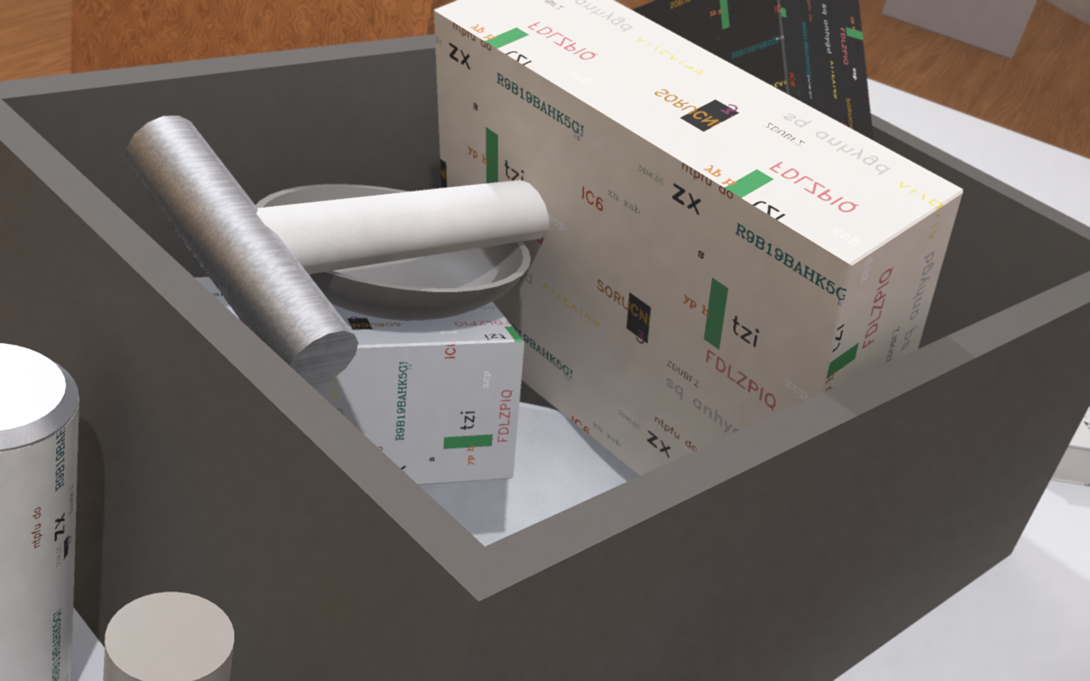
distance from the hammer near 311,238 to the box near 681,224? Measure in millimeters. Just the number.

130

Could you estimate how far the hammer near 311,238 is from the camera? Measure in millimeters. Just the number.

451

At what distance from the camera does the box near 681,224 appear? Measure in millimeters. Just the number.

471

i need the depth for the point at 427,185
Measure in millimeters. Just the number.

657

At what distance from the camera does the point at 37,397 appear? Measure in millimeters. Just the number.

398

